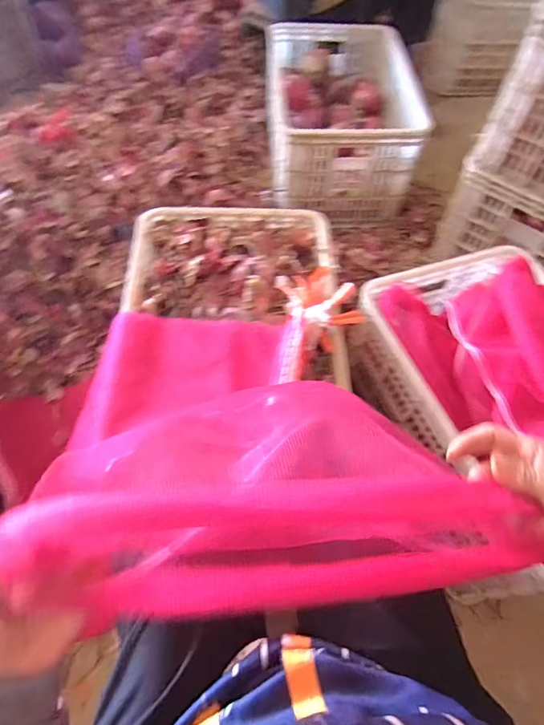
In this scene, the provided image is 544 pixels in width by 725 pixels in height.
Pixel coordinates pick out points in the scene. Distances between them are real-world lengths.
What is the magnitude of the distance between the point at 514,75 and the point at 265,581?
999mm

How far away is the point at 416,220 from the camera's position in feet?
4.141

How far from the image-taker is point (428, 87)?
1.811m

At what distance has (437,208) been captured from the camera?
1307mm

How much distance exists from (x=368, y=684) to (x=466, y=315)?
54.5cm

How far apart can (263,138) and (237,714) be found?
1.452m

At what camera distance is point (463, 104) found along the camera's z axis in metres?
1.783

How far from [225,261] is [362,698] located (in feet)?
2.219

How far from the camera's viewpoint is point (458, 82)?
175.2cm

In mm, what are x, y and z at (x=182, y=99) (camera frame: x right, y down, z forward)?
(-309, -906, 1549)

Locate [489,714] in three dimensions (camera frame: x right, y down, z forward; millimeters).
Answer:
(206, 335, 427)

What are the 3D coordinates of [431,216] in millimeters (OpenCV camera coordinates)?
(452, -414, 1276)

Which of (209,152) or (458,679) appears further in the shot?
(209,152)

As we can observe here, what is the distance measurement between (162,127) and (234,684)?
1.442 metres

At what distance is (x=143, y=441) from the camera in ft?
1.569

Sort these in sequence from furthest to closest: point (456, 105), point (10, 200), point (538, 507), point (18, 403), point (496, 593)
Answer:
point (456, 105) > point (10, 200) > point (18, 403) > point (496, 593) > point (538, 507)

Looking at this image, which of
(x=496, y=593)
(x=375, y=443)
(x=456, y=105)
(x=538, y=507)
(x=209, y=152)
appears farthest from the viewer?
(x=456, y=105)

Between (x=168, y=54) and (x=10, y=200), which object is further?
(x=168, y=54)

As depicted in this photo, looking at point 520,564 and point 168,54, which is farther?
point 168,54

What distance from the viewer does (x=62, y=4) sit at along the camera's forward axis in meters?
1.771

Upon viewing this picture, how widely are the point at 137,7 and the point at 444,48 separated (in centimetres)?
122.0

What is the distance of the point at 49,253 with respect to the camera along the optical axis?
89.2cm

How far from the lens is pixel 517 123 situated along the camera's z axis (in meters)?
0.881
